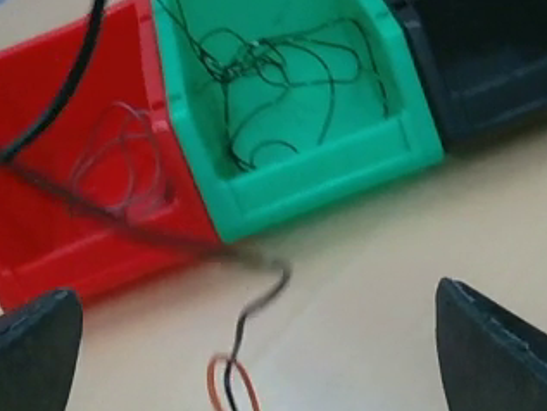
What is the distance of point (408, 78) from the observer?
1.091ft

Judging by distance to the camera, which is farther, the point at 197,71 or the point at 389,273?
the point at 197,71

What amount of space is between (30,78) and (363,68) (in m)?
0.21

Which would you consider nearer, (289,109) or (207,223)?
(207,223)

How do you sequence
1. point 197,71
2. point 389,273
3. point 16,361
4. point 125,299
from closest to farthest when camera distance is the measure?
point 16,361 < point 389,273 < point 125,299 < point 197,71

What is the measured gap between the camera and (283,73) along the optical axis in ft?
1.50

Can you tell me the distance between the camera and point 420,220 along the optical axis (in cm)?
35.2

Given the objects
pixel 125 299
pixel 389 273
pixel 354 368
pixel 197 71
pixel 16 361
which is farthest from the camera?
pixel 197 71

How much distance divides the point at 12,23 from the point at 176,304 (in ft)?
1.35

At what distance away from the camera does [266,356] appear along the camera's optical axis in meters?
0.33

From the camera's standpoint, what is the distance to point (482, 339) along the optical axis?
11.6 cm

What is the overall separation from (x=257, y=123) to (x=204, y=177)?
4.07 inches

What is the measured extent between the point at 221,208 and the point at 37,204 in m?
0.15

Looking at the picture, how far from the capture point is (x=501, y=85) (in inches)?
13.17

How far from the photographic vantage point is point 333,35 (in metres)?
0.46

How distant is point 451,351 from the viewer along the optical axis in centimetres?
13.6

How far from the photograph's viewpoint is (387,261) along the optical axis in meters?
0.34

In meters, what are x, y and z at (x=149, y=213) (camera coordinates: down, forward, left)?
(0.004, 0.350, 0.063)

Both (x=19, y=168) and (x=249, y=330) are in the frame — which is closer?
(x=249, y=330)

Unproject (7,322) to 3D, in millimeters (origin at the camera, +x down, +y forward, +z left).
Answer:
(20, 117, 46)

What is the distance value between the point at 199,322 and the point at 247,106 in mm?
156

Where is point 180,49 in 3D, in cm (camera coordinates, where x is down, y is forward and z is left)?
(-8.8, 38.6, 5.2)

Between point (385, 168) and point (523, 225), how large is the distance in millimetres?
72
